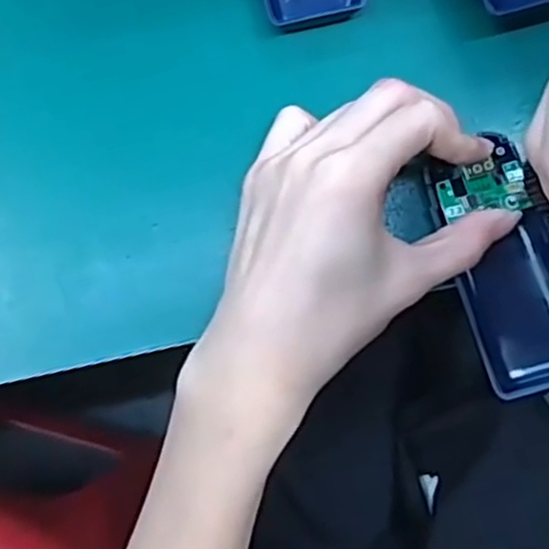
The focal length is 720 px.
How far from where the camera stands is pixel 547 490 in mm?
437

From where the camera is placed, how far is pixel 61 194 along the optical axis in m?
0.32

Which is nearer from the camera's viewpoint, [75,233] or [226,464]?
[226,464]

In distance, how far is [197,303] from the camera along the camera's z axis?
322 mm

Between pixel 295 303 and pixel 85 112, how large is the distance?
14.0 centimetres

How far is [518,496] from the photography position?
429 millimetres

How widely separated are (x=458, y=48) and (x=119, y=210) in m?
0.17

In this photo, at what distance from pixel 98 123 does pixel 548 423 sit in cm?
31.4

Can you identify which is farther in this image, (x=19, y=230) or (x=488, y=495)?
(x=488, y=495)

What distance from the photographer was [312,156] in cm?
27.0

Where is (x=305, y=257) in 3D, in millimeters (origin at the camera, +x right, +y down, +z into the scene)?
(11, -8, 262)

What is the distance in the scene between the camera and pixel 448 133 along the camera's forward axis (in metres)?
0.28

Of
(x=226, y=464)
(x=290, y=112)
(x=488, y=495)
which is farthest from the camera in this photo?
(x=488, y=495)

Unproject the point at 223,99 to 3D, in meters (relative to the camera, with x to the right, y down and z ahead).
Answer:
(-0.024, -0.083, 0.327)

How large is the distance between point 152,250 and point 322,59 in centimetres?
12.0

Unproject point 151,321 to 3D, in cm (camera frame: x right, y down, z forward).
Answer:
(-5.4, 1.9, 31.8)

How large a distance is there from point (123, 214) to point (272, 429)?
0.377 ft

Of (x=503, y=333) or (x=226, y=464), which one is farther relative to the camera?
(x=503, y=333)

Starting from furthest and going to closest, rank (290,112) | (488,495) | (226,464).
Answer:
(488,495)
(290,112)
(226,464)

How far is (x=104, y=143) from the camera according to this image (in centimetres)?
32.2

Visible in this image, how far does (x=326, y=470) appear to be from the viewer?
43.2 cm

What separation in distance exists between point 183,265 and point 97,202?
48 mm

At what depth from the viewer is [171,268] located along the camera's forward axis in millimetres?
320
